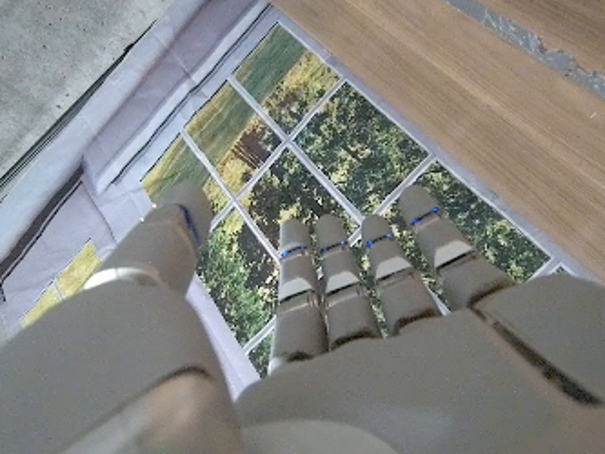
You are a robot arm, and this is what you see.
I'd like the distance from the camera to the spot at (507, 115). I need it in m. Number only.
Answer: 0.366
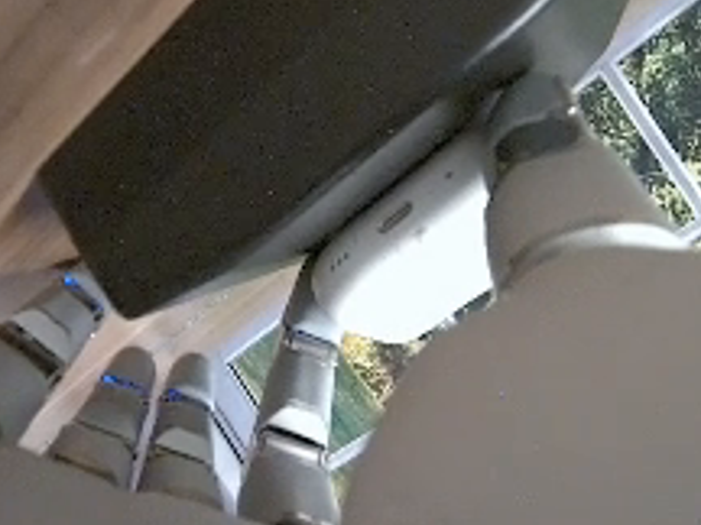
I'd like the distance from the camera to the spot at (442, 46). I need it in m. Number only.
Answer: 0.105
